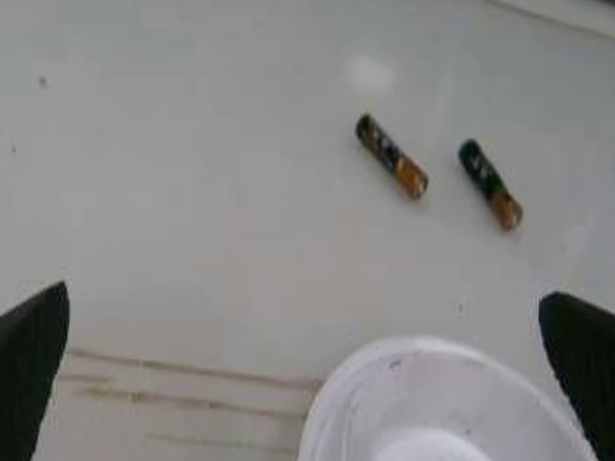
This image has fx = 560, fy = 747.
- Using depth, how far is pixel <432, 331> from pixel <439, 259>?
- about 0.034 metres
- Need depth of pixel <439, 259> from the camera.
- about 0.241 metres
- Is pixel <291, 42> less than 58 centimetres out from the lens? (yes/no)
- yes
